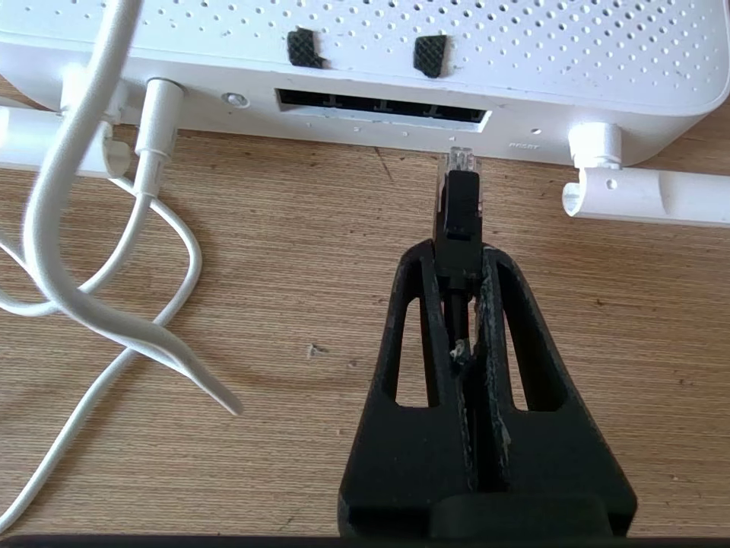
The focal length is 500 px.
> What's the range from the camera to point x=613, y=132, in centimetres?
roughly 12.8cm
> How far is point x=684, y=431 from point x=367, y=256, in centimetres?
roughly 10.9cm
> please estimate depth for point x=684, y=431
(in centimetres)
roughly 13.7cm
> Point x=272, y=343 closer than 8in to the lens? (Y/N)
Y
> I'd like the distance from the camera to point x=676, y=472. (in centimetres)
roughly 13.5cm
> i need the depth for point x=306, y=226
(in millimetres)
roughly 151mm
